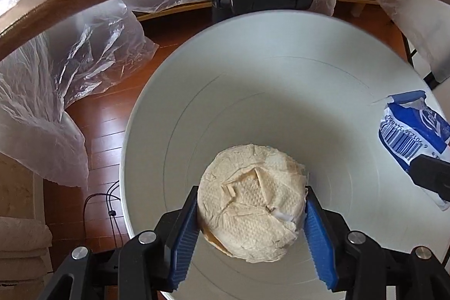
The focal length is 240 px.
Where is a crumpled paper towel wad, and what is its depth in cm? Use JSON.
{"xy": [252, 202], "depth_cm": 9.9}
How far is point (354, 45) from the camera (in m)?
0.189
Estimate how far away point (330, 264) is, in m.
0.068
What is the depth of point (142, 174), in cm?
14.9
